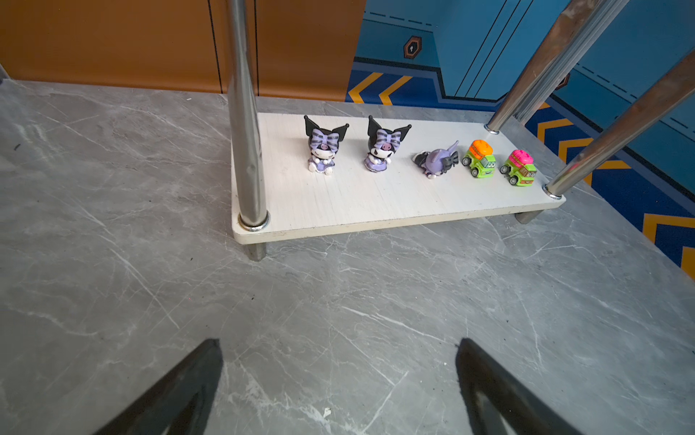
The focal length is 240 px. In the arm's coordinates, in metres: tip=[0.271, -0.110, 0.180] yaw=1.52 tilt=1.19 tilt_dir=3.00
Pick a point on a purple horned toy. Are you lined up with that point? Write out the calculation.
Purple horned toy: pixel (438, 160)
Going straight down, the gripper lands at: (299, 400)
Gap right in the picture ≈ 0.148 m
Gap up in the picture ≈ 0.236 m
Picture right, in the arm's axes = (cos(yaw), sin(yaw)) = (cos(1.52), sin(1.52)) = (0.051, 0.999)
Picture up, in the arm's axes = (-sin(yaw), cos(yaw)) = (-0.999, 0.051)
Move = gap right × picture right + gap up × picture up = 0.148 × (0.051, 0.999) + 0.236 × (-0.999, 0.051) = (-0.228, 0.160) m
New position = tip + move = (0.271, -0.110) + (-0.228, 0.160) = (0.043, 0.050) m
Length of the move = √((-0.228)² + 0.160²) = 0.279 m
Lined up (within 0.02 m)? 0.279 ≥ 0.02, so no
